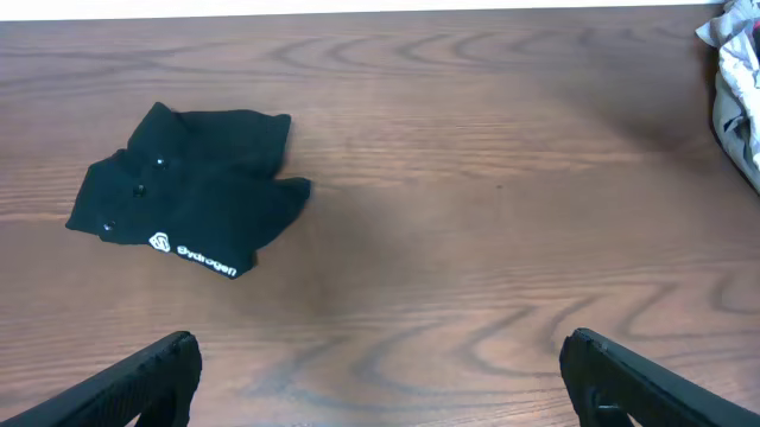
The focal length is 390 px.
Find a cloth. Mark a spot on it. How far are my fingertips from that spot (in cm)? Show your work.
Where the fingertips would meet: at (378, 350), depth ~ 9.5 cm
Cloth: at (185, 196), depth ~ 40.9 cm
Ahead = object depth - fingertip depth = 40.9 - 9.5 = 31.4 cm
Right of the fingertips ~ -20.9 cm
Down from the fingertips ~ -5.3 cm
Total distance = sqrt(ahead**2 + right**2 + down**2) = sqrt(31.4**2 + (-20.9)**2 + (-5.3)**2) = 38.1 cm
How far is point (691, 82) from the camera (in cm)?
65.2
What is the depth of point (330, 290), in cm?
44.0
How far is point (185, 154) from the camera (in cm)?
43.9
